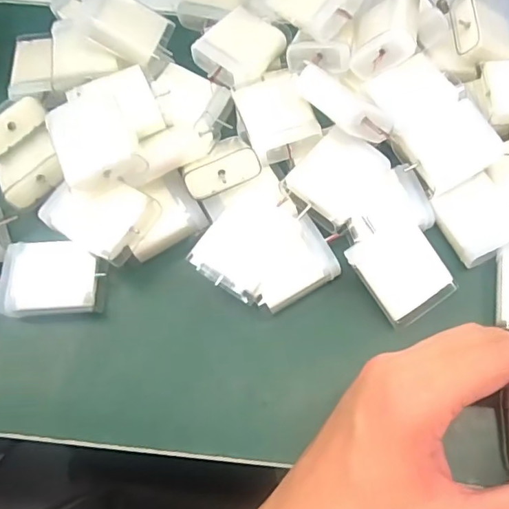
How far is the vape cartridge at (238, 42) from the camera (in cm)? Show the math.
Edge pixels: (265, 20), (208, 77)
Real span ≈ 5.2 cm
Span in the image = √((265 - 208)² + (77 - 20)²) = 81 px
Focal length ≈ 520 px
Distance = focal length · real span / span in the image = 520 · 5.2 / 81 = 33.4 cm
